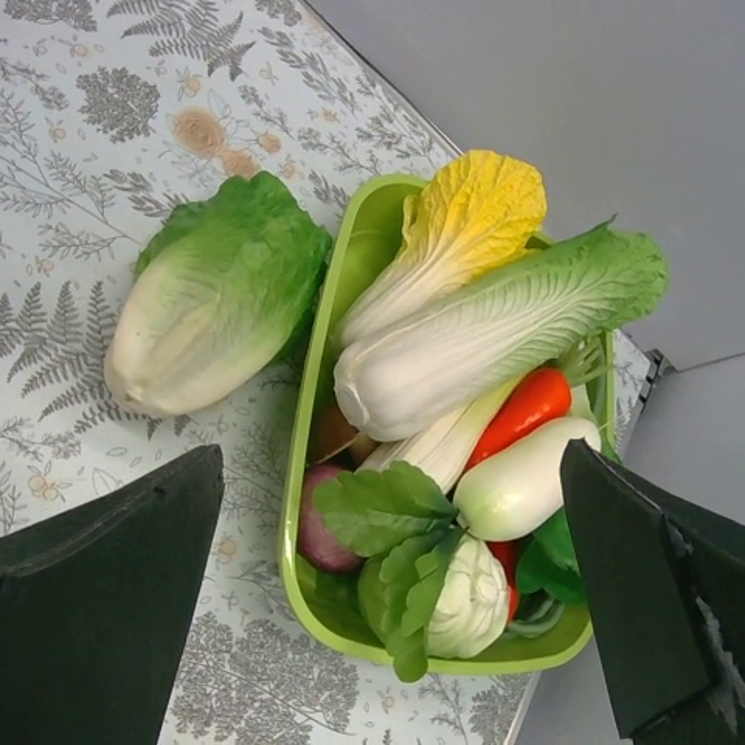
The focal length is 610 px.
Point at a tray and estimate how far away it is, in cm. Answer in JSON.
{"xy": [309, 596], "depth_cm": 38.5}
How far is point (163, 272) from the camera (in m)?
0.371
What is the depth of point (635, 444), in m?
0.701
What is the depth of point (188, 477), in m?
0.124
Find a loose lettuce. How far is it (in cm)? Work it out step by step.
Position in the image: (218, 294)
Endpoints: (138, 404), (294, 197)
Size in pixels = sqrt((294 - 138)**2 + (404 - 197)**2) = 259 px
Real size ~ 16.9 cm
Distance from the camera = focal length * real size / size in pixels = 610 * 16.9 / 259 = 39.8 cm
